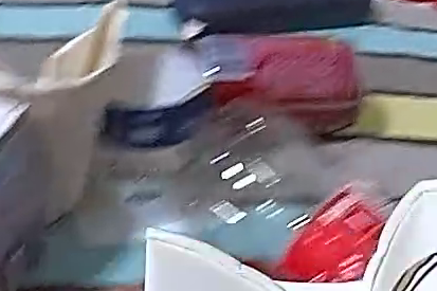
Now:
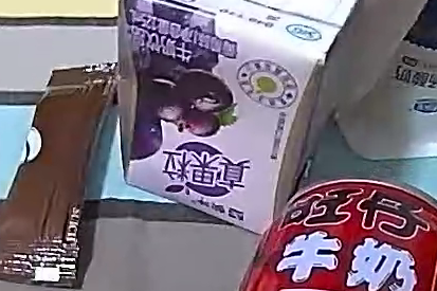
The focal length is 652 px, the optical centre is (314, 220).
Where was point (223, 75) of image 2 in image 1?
out of view
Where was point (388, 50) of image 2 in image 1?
[83, 156]
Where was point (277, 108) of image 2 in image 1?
out of view
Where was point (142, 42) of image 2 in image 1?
out of view
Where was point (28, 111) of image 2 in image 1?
out of view
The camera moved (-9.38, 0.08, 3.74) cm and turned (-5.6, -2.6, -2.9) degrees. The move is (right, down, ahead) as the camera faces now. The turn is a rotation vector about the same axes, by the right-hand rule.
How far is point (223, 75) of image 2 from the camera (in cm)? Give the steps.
Match in image 1: out of view, so can't triangulate
Depth ≈ 14.1 cm
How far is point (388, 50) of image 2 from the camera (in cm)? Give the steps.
Match in image 1: (83, 156)
Lens distortion: too large to triangulate
Depth ≈ 18.4 cm
